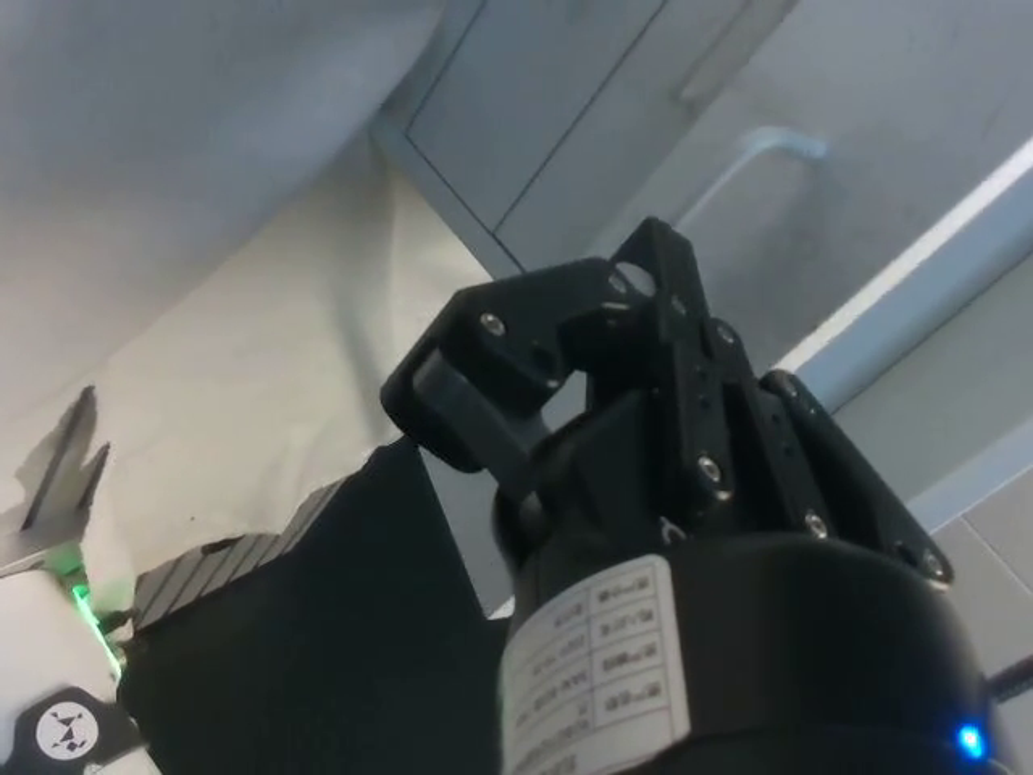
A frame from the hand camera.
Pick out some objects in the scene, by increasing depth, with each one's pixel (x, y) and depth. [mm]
1. gray metal cabinet: [522, 73]; 480 mm
2. black mat: [368, 646]; 1159 mm

